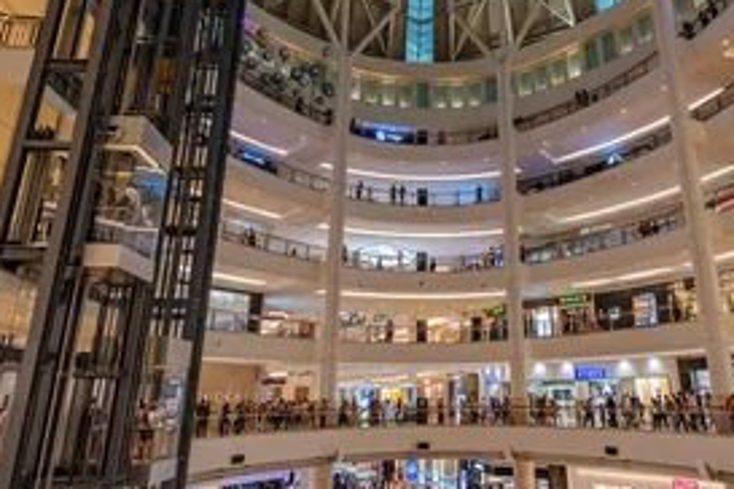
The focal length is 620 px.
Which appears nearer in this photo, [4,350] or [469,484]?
[4,350]

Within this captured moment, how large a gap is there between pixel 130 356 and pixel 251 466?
10395 millimetres

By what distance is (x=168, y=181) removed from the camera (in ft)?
39.4

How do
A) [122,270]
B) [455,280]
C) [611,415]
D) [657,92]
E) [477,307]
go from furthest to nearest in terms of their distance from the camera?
[477,307] > [455,280] > [657,92] > [611,415] > [122,270]

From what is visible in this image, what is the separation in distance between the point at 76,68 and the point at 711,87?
23.6 metres

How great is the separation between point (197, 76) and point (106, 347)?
645 cm

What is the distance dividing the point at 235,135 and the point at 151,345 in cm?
1980

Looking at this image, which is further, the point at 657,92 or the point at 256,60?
the point at 256,60

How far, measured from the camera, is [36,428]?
389 inches

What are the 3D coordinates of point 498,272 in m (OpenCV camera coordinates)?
(6.44, 1.25, 28.70)

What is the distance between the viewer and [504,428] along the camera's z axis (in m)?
23.9

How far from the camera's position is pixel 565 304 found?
32353 mm

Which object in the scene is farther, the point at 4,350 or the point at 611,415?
the point at 611,415

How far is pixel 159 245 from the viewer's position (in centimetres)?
1231

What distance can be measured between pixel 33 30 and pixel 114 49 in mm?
6647

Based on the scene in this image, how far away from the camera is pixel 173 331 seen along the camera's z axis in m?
14.2

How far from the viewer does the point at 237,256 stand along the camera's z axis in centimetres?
2561

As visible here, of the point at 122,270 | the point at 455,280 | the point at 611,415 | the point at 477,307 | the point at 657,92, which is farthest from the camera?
the point at 477,307

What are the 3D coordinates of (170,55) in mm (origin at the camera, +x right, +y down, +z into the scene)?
(-3692, -3744, 12410)

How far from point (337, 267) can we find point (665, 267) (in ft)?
46.7

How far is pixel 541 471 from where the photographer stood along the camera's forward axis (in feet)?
88.3

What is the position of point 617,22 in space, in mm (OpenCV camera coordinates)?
(12798, -11286, 29078)

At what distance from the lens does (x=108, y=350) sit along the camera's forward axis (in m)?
12.0
